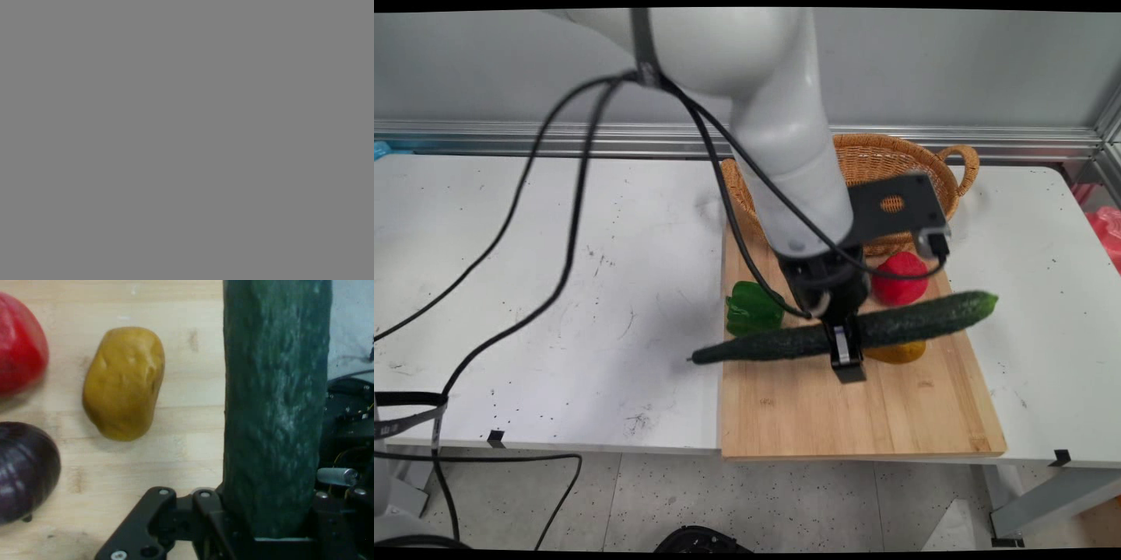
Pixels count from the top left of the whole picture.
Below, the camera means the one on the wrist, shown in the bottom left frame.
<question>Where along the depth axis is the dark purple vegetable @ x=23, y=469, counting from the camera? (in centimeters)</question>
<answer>Around 24.0 cm.</answer>
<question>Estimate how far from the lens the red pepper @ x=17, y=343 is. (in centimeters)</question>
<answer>Roughly 26.0 cm.</answer>
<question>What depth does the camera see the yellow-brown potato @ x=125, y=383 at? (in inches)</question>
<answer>I'd say 10.5 in.</answer>
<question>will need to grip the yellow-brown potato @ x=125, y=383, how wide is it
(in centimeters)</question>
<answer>Best guess: 5.8 cm.</answer>
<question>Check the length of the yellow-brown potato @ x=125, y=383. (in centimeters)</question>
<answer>Roughly 9.1 cm at its longest.</answer>
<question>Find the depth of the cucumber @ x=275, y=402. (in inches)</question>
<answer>4.2 in or so.</answer>
